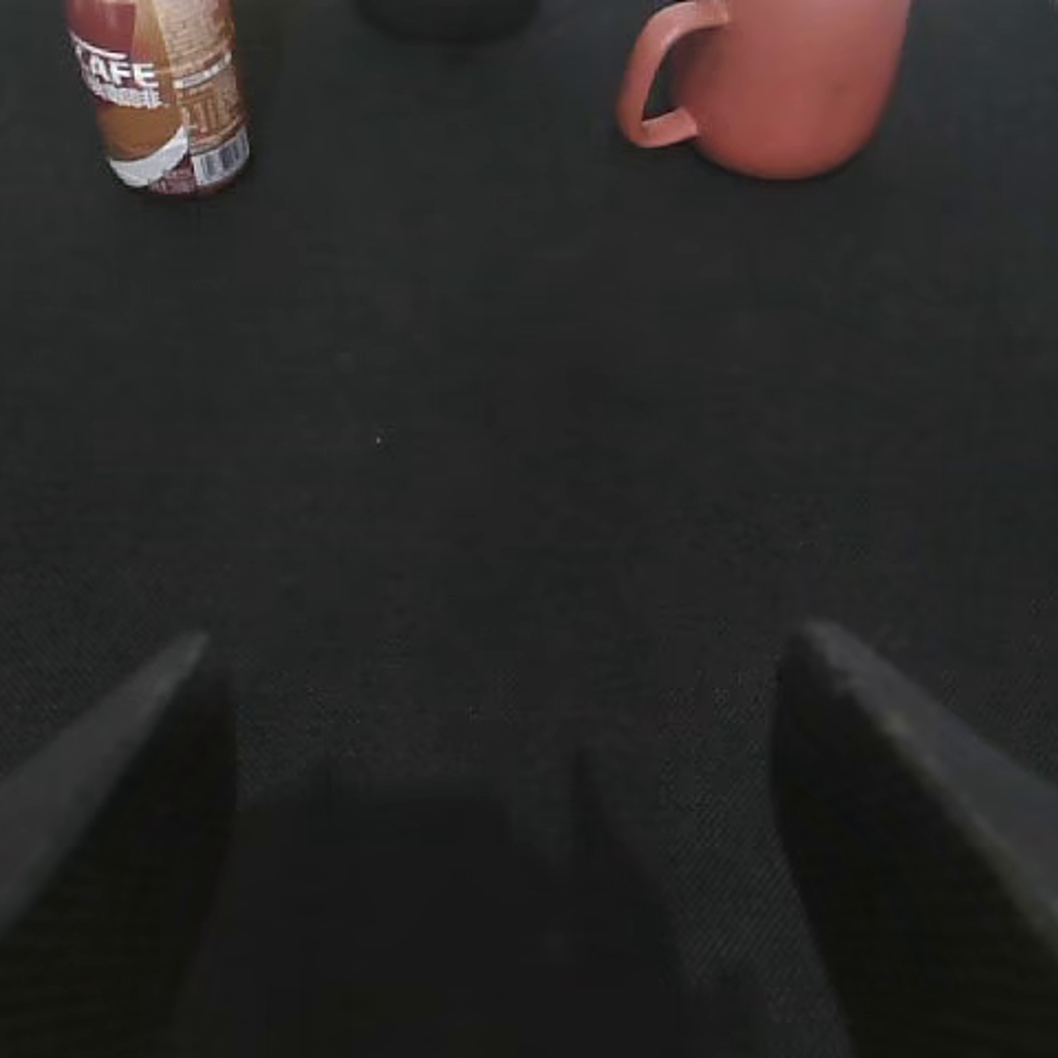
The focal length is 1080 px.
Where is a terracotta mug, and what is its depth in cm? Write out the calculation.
Position in the image: (785, 82)
Edges: (622, 89), (889, 89)
Size in the image = 889 − 622 = 267 px
Real size ≈ 9.7 cm
Depth = focal length × real size ÷ size in the image = 1080 × 9.7 ÷ 267 = 39.2 cm
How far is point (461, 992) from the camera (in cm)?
23.5
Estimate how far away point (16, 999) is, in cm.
7.1
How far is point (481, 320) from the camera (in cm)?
36.6
